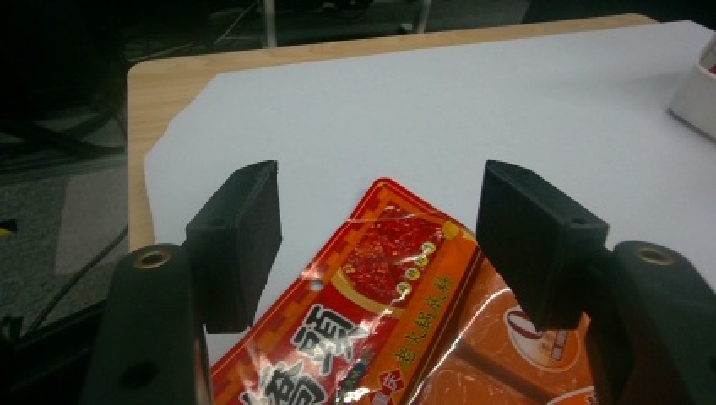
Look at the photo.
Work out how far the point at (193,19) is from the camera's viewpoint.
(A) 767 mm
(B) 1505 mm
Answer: (B)
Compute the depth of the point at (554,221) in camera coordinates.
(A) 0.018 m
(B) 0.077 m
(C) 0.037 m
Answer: (B)
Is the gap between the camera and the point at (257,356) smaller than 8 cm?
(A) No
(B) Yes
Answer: (A)
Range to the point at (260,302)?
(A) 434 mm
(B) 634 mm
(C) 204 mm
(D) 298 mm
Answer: (C)
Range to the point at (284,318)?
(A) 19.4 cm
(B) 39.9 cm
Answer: (A)
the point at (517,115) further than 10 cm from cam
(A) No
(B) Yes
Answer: (B)
